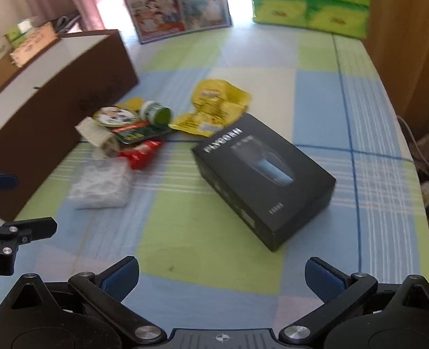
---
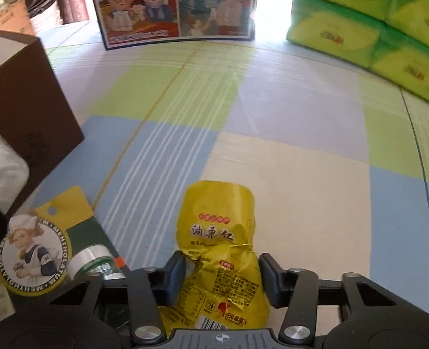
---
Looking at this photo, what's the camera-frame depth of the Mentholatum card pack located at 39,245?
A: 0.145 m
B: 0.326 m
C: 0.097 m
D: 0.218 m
A

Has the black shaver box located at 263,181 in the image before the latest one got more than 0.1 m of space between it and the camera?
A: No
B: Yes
B

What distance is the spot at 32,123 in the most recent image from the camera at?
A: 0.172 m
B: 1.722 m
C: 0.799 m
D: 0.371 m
A

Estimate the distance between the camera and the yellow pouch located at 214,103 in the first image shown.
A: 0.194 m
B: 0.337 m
B

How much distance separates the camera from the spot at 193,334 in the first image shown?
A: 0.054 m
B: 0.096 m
A

